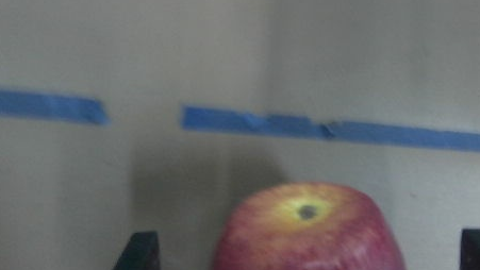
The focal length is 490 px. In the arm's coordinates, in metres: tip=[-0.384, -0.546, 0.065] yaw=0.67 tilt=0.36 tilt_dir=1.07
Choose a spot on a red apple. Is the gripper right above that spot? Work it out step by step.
Red apple: pixel (305, 249)
Going straight down, the gripper lands at: (245, 192)
Error right in the image: about 0.010 m
Error up in the image: about -0.012 m
Image right, in the arm's axes = (cos(yaw), sin(yaw)) = (cos(0.67), sin(0.67)) = (0.784, 0.621)
Image up, in the arm's axes = (-sin(yaw), cos(yaw)) = (-0.621, 0.784)
Move = error right * image right + error up * image up = 0.010 * (0.784, 0.621) + (-0.012) * (-0.621, 0.784) = (0.015, -0.003) m
Goal = tip + move = (-0.384, -0.546) + (0.015, -0.003) = (-0.369, -0.549) m
Length of the move = sqrt(0.015^2 + (-0.003)^2) = 0.015 m
Lined up (within 0.02 m)? 0.015 < 0.02, so yes
